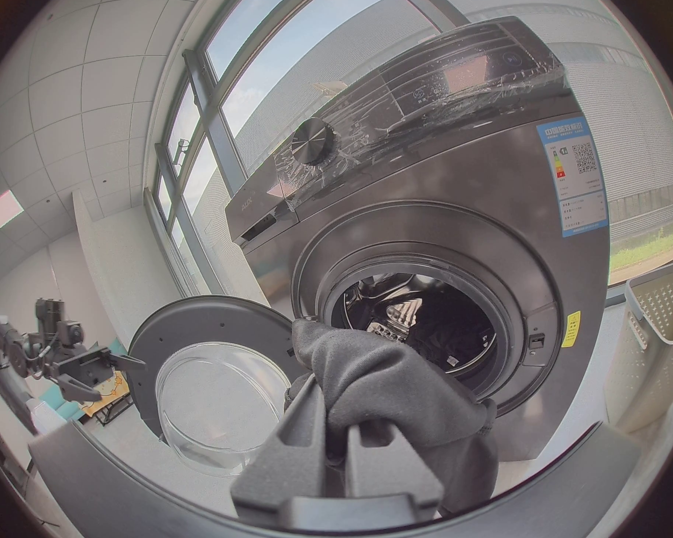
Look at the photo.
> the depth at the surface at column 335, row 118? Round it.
0.19 m
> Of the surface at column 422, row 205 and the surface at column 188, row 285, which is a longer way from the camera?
the surface at column 188, row 285
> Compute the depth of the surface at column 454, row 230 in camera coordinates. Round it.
0.19 m
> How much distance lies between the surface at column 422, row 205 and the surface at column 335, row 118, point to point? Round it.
0.15 m
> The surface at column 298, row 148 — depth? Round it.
0.22 m
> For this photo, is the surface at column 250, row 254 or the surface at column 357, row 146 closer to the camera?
the surface at column 357, row 146
